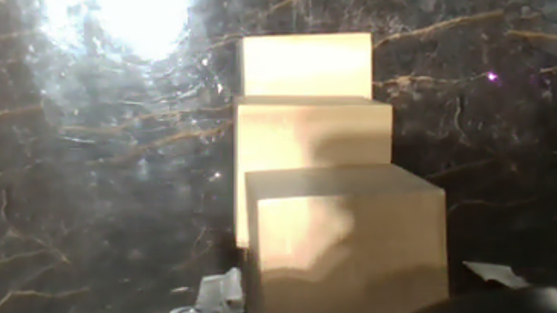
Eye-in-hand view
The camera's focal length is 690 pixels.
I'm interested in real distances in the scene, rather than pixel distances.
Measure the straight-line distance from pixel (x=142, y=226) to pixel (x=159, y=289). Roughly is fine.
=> About 37 millimetres.
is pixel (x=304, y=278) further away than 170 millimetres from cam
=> Yep.
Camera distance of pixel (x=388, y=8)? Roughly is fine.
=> About 380 millimetres.
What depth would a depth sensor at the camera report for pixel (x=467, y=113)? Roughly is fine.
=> About 392 millimetres.
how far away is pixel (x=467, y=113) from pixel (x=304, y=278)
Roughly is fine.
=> About 210 millimetres.
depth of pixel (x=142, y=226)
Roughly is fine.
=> About 387 millimetres.
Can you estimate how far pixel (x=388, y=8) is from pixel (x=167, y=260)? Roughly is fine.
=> About 187 millimetres.
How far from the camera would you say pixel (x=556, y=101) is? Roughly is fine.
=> About 395 millimetres.
